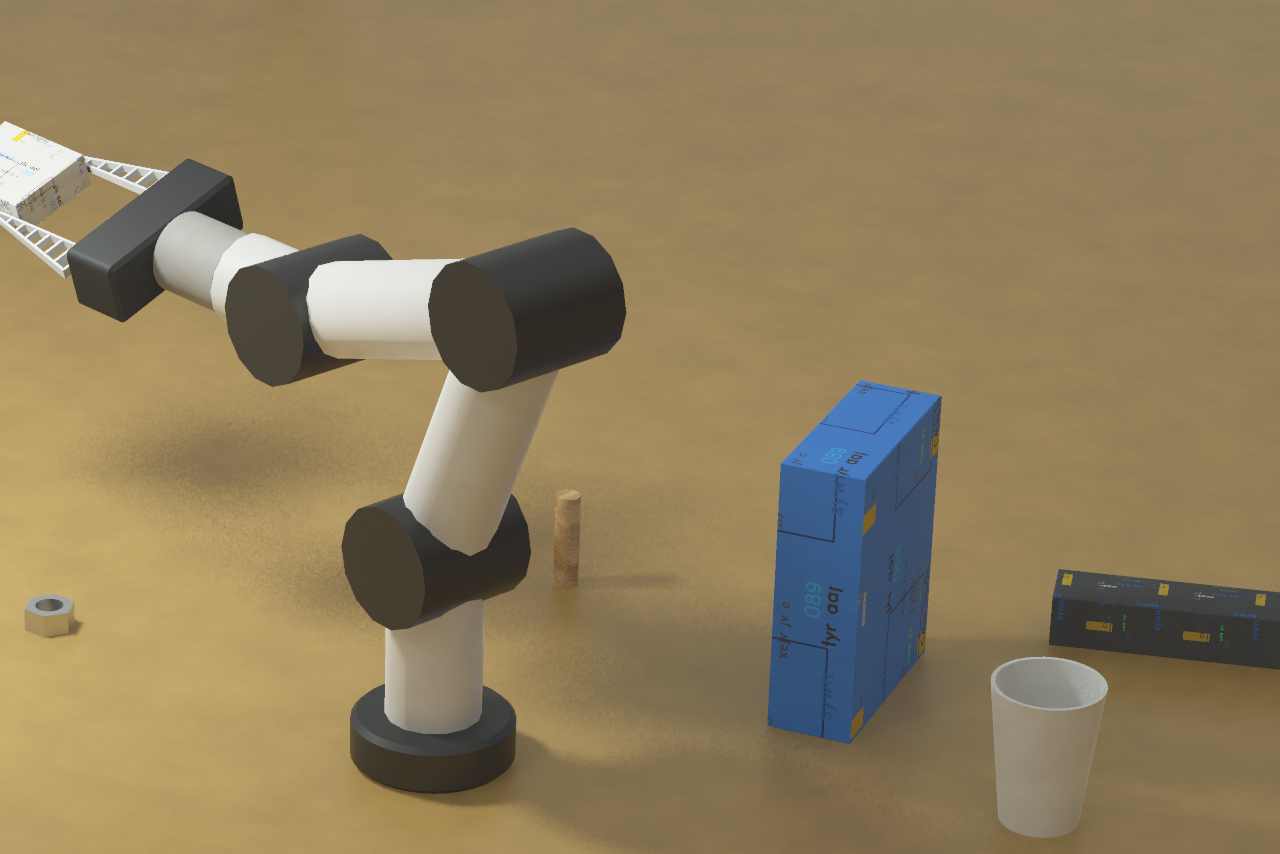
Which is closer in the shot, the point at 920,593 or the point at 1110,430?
the point at 920,593

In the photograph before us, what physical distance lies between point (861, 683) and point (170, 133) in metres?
1.29

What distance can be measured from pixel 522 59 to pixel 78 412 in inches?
36.73

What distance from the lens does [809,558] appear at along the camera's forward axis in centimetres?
312.9

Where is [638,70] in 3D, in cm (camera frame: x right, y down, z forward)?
(-0.1, -34.5, 442.3)

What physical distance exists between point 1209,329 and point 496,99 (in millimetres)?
803

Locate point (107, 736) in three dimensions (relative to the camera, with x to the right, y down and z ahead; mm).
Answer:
(-367, 213, 3146)

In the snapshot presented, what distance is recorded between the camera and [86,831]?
3.02 m

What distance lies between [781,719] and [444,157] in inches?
44.67

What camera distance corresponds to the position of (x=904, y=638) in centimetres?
325.0

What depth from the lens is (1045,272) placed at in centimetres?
398.2

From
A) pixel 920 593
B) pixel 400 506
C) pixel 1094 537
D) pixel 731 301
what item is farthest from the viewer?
pixel 731 301

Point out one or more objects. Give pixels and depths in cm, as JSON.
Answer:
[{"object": "box", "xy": [853, 560], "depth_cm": 311.6}]

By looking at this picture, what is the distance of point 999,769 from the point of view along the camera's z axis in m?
3.06

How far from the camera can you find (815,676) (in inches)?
124.49

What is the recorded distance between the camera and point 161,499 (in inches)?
137.70

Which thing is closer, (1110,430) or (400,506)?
(400,506)

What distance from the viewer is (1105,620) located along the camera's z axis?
10.848 feet
